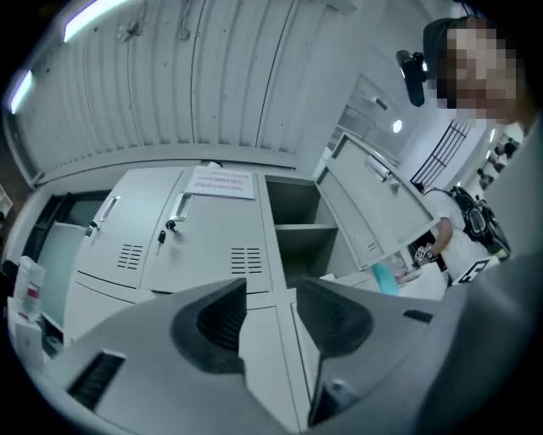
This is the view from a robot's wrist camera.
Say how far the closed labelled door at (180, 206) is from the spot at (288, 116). About 1469mm apart.
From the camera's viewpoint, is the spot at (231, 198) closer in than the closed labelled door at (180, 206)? nope
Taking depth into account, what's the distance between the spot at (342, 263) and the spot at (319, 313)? It's about 473mm.
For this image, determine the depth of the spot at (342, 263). Looks like 452mm.
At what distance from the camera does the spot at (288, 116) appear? 1207mm.
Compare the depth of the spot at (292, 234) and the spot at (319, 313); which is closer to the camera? Closer: the spot at (319, 313)
